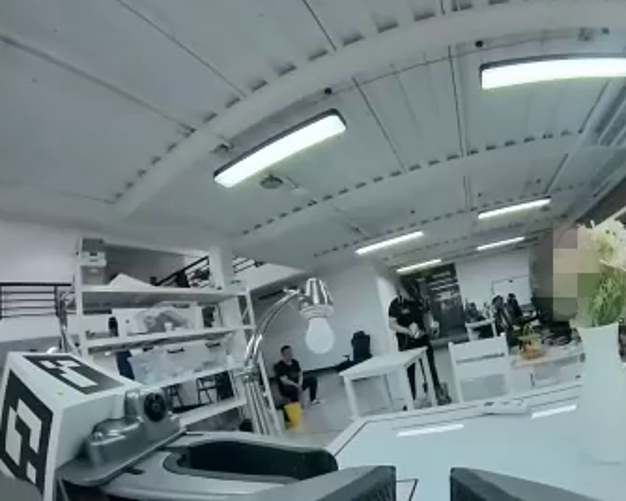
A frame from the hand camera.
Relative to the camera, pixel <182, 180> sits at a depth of 3.11 meters.
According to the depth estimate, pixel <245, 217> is 4.25 meters from the camera.
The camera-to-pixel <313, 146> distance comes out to 2.97 meters.
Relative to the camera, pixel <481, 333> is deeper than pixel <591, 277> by 4.45 meters.
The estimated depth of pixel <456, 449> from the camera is 0.38 meters.
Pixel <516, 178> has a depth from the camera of 3.65 meters.
